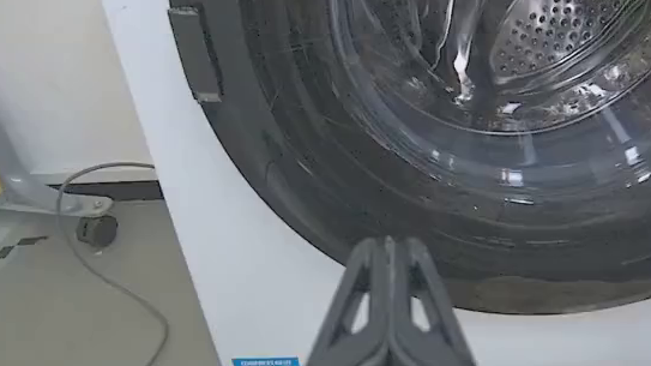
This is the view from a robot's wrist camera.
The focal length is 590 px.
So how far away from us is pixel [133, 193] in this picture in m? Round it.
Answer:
1.17 m
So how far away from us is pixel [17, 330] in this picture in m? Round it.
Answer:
0.91 m
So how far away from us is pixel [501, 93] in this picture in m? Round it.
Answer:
0.47 m
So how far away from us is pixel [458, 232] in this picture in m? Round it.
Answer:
0.45 m
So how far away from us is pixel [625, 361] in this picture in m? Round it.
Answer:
0.54 m
